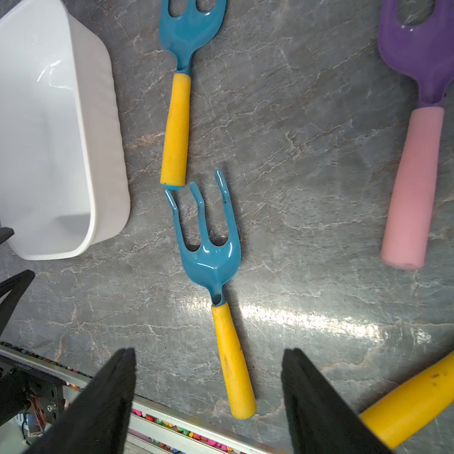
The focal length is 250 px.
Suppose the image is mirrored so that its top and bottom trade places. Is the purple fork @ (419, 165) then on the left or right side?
Right.
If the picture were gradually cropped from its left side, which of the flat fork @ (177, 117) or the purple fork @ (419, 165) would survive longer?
The purple fork.
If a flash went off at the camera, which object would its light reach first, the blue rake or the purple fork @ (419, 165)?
The purple fork.
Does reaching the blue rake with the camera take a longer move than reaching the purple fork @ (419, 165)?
Yes.
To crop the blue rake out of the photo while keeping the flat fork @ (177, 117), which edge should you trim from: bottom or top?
Bottom.
